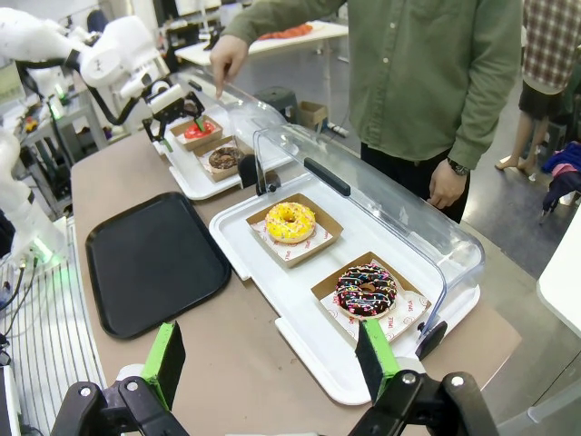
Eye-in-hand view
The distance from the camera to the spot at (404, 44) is 56.5 cm.
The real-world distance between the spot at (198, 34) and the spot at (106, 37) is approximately 308.7 cm.
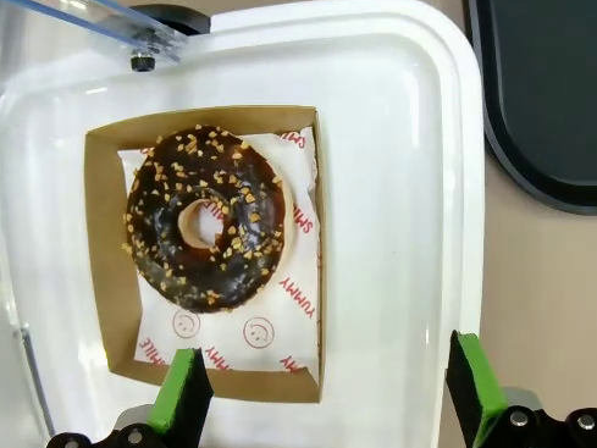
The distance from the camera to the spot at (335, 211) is 22.8 cm.
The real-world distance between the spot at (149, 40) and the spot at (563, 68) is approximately 20.6 cm.
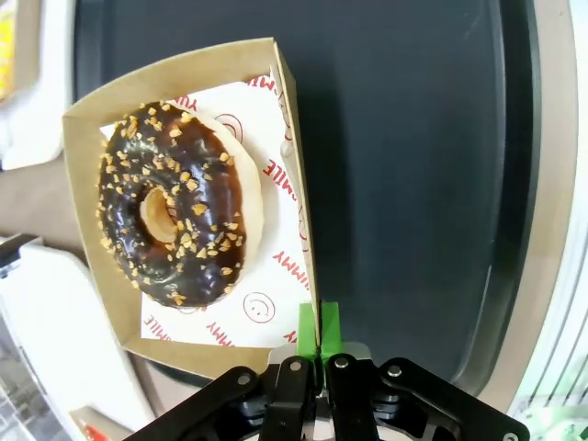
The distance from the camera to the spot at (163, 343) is 17.8 cm.
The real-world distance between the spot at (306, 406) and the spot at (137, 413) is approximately 33.1 cm.
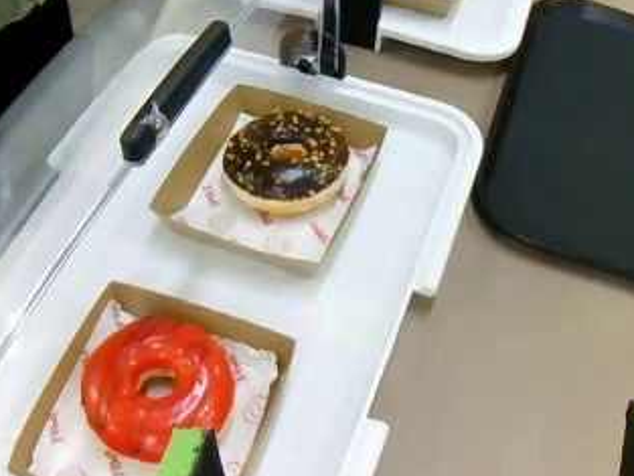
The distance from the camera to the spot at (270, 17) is 67.2 cm.
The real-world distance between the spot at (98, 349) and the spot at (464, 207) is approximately 29.2 cm.
